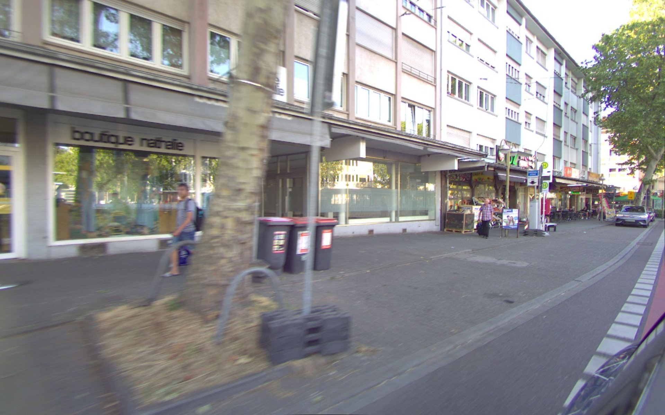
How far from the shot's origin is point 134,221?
30.0 feet

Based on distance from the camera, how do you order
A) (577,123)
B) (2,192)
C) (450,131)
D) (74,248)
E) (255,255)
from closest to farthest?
(255,255) < (2,192) < (74,248) < (450,131) < (577,123)

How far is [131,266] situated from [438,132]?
1498 centimetres

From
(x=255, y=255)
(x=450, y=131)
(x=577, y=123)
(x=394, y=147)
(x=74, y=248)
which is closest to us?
(x=255, y=255)

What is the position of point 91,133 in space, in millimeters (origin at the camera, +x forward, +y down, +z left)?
(7587, -1483, 5213)

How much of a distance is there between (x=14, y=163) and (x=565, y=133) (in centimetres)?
3826

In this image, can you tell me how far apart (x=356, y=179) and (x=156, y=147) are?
49.0 feet

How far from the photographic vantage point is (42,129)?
6.98 m

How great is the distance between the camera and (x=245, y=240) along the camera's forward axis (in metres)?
3.72

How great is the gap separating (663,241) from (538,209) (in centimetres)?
473

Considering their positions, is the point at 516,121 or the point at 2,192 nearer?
the point at 2,192

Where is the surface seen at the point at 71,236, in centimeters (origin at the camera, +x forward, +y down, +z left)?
(737, 68, 550)

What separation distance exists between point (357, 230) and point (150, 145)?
7821 millimetres

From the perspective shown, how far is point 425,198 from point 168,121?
12.7 m

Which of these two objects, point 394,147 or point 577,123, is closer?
point 394,147

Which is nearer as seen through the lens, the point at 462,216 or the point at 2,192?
the point at 2,192

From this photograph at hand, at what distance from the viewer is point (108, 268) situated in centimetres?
638

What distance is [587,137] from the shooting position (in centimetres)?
3852

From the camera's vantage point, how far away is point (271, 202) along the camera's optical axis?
45.4ft

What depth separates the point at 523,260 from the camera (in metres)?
9.05

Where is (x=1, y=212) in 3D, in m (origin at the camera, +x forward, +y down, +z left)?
(6.68, 0.16, 6.34)

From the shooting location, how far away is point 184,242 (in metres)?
4.13

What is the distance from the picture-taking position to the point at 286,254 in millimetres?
6511
